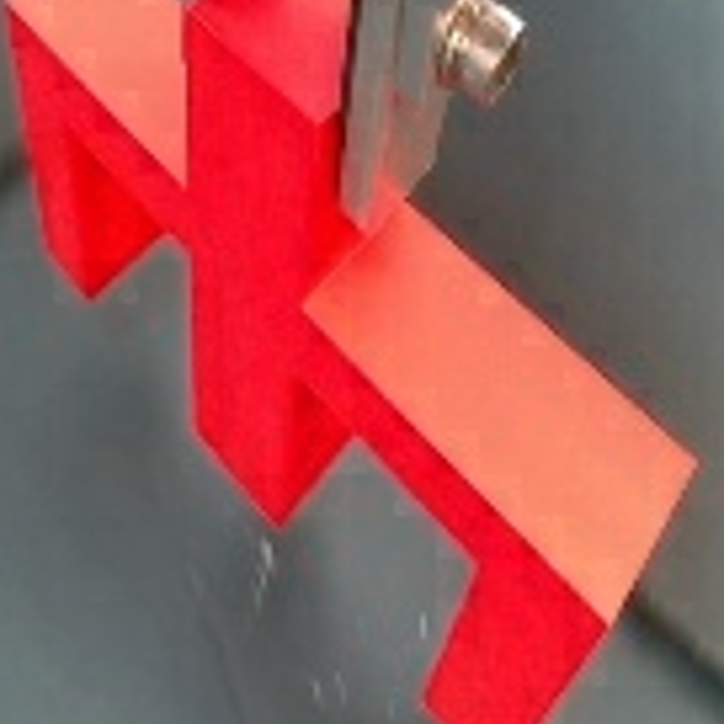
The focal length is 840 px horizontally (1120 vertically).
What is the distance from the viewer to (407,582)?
238mm

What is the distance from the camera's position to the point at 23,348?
255 mm

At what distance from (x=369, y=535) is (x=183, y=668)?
5.9 centimetres

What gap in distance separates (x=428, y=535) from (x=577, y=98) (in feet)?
0.328

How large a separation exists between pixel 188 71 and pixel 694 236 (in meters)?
0.141

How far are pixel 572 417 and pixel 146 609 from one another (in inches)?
4.98

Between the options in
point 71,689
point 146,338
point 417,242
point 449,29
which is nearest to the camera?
point 449,29

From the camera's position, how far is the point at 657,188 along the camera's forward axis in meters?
0.227

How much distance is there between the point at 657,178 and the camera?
0.746ft

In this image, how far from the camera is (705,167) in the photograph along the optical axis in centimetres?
22.3

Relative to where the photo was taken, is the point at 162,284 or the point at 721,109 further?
the point at 162,284

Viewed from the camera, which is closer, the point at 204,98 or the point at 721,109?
the point at 204,98

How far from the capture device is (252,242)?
0.509 feet

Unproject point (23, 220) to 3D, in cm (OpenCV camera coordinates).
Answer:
(-11.8, -3.7, 27.7)

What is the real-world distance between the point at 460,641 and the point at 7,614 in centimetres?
12.4

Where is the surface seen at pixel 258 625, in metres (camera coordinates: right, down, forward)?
(-0.028, 0.053, 0.227)

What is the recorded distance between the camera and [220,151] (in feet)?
0.489

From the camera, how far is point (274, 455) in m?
0.192

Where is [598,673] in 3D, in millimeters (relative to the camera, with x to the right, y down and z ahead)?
(61, 61, 234)

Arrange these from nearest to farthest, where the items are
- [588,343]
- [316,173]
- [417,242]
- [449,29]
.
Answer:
[449,29] < [316,173] < [417,242] < [588,343]

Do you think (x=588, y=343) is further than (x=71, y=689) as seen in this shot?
Yes

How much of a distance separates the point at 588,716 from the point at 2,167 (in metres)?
0.225

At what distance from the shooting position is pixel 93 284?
0.233m
